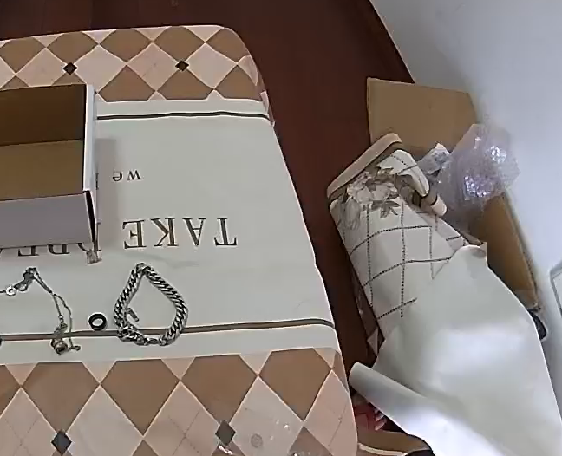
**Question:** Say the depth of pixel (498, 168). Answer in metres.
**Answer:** 0.885

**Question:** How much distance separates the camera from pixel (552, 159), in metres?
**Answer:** 0.818

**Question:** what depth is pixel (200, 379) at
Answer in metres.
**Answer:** 0.390

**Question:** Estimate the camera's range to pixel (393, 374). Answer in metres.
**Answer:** 0.752

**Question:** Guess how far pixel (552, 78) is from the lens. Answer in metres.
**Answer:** 0.795

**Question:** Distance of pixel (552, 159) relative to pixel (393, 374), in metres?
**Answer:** 0.448

